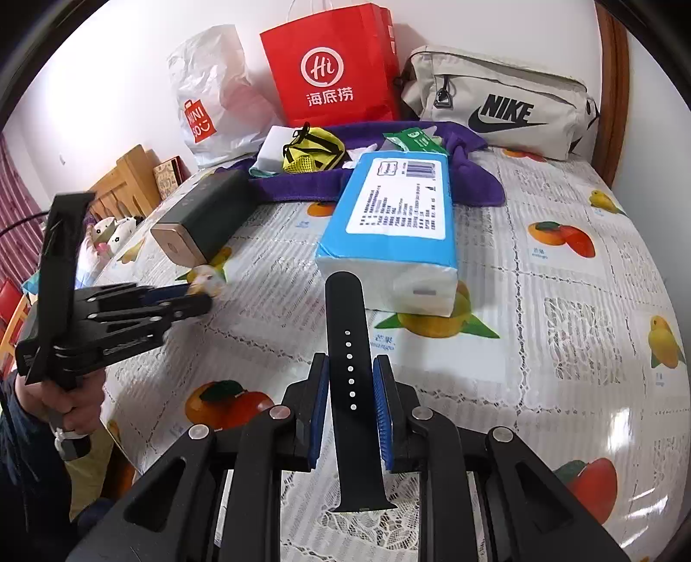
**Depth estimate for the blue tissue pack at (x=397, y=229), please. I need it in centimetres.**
approx. 16.3 cm

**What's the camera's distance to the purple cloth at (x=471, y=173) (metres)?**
approx. 0.243 m

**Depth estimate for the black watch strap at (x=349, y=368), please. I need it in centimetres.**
approx. 11.9 cm

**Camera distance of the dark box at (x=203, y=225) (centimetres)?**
approx. 25.3 cm

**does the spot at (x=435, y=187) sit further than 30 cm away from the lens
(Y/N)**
N

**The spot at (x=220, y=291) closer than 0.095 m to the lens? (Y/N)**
N

